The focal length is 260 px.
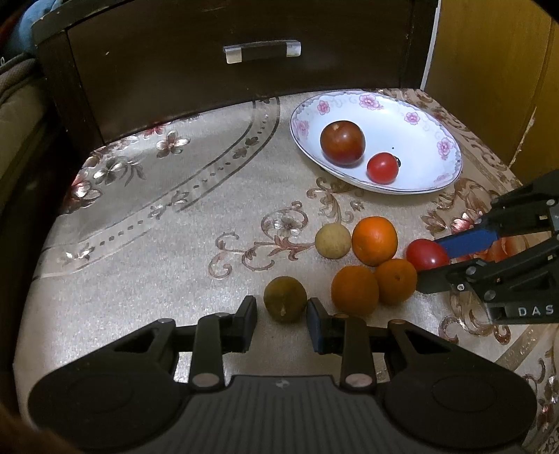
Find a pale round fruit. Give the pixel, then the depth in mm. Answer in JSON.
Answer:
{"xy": [333, 241], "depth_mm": 175}

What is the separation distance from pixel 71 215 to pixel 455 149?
1.325 feet

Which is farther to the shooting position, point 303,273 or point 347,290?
point 303,273

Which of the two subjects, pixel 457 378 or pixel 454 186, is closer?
pixel 457 378

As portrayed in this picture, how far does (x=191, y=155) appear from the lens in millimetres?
255

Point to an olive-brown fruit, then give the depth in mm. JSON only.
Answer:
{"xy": [285, 303], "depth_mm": 149}

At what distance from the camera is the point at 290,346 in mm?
151

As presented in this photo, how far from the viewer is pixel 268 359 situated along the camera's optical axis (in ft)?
0.477

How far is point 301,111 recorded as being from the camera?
0.250 m

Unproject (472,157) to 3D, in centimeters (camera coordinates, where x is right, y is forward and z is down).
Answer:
(24.8, 25.7, -11.0)

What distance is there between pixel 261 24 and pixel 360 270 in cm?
28.4

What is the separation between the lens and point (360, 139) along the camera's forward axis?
21.1 cm

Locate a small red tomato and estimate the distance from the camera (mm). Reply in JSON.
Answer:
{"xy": [383, 168], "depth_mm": 204}

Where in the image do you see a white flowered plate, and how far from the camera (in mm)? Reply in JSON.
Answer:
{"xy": [433, 140], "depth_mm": 241}

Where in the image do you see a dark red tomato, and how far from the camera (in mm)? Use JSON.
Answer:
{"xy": [342, 142], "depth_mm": 206}

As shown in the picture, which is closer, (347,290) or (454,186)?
(347,290)

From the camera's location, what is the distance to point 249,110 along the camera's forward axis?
11.47 inches

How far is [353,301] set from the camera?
5.75 inches

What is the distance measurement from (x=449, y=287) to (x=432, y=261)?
23 millimetres

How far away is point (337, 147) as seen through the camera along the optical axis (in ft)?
0.683

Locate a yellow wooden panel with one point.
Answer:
[489,70]

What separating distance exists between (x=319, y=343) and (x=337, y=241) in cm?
8.5

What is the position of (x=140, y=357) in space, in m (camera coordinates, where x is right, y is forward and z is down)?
(-0.041, 0.062, 0.034)
